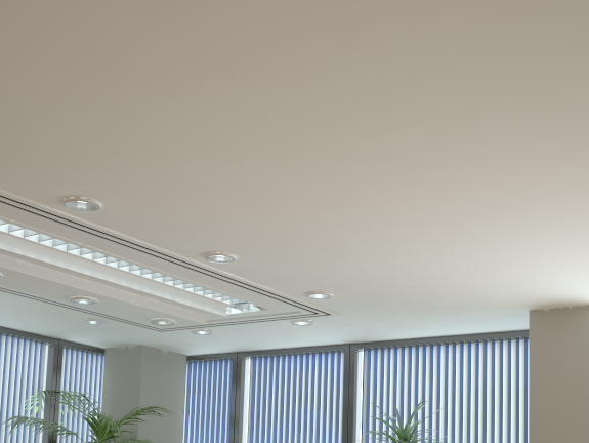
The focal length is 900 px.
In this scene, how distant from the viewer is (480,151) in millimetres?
4507

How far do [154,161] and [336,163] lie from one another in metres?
0.93

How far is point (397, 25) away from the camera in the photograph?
3416 mm

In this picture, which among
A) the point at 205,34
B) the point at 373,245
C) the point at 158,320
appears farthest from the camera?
the point at 158,320

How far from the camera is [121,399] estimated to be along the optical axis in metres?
10.2

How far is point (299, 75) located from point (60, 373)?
710cm

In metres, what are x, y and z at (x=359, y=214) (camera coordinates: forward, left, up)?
(5.48, -0.38, 0.03)

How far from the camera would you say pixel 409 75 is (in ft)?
12.4

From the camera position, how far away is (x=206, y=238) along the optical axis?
19.8ft

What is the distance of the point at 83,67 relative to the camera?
3.76 m

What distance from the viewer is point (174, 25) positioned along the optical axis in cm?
344

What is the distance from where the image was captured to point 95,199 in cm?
533

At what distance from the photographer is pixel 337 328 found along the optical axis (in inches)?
351

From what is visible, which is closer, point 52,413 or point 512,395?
point 512,395

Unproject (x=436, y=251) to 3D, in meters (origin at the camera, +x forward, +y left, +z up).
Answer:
(6.20, -0.96, -0.21)

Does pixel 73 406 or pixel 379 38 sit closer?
pixel 379 38

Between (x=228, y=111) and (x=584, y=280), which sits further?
(x=584, y=280)

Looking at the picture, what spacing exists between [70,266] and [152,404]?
4078 mm

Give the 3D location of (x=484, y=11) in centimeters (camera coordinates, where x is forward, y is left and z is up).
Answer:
(332, -65, 70)

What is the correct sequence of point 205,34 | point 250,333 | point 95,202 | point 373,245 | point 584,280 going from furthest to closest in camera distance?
point 250,333 > point 584,280 > point 373,245 > point 95,202 > point 205,34

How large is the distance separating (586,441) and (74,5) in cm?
565

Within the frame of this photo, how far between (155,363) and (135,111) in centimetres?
663

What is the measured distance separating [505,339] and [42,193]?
5.22 metres
